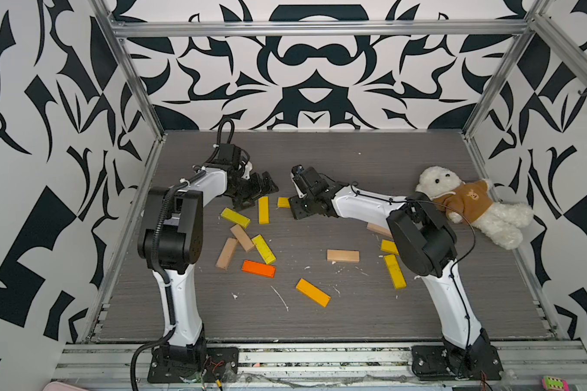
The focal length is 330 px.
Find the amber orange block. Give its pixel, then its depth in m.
(314, 294), 0.853 m
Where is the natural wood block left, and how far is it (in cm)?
(224, 260), 90.6 cm
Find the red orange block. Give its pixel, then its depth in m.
(249, 266), 0.900 m
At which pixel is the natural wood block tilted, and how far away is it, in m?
(240, 234), 0.958 m
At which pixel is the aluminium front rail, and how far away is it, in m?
(525, 362), 0.773 m
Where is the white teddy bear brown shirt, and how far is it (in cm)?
(501, 224), 90.6 cm
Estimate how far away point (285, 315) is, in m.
0.832
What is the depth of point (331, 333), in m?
0.806
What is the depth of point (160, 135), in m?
1.251
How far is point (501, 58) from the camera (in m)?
1.044
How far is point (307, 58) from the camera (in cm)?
104.7
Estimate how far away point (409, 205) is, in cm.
61.8
